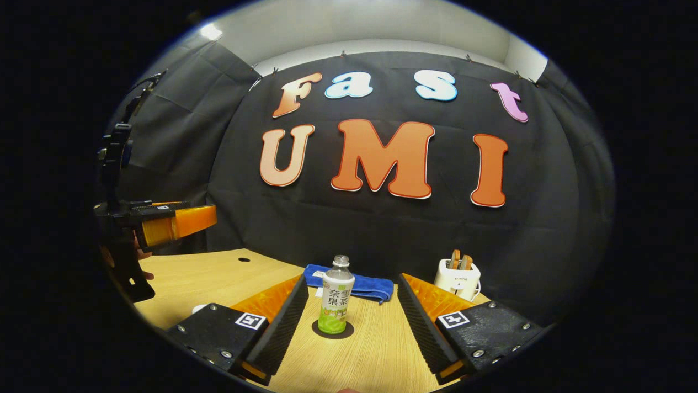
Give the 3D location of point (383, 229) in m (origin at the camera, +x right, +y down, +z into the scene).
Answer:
(0.095, 0.105, 0.472)

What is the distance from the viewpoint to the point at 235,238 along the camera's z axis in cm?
65.8

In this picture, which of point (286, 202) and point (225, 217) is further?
point (225, 217)

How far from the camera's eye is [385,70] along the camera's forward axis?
0.540m

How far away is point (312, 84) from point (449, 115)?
23.23 inches

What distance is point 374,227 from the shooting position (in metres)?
0.480

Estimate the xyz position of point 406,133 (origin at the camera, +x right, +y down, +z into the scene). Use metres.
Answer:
(0.169, -0.211, 0.470)

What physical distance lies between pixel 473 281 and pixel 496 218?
9.35 inches

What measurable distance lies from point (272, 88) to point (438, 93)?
80.2 centimetres

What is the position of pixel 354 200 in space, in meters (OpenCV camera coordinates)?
(0.016, 0.012, 0.500)

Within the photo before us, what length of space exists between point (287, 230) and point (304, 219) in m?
0.083

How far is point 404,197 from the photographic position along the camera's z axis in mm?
459

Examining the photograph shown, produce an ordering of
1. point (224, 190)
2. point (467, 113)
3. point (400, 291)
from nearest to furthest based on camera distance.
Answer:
point (400, 291), point (467, 113), point (224, 190)

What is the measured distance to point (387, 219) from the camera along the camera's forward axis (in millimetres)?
470

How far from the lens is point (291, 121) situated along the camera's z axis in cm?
61.9

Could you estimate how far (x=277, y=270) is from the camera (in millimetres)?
481

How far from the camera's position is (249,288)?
32.2cm

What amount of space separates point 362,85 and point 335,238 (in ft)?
2.106

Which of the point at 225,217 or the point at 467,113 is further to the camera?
the point at 225,217

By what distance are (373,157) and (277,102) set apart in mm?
572

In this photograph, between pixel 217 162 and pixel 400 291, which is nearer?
pixel 400 291

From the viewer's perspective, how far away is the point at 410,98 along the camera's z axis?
1.604 feet

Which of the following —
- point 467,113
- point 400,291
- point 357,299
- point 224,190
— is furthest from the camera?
point 224,190
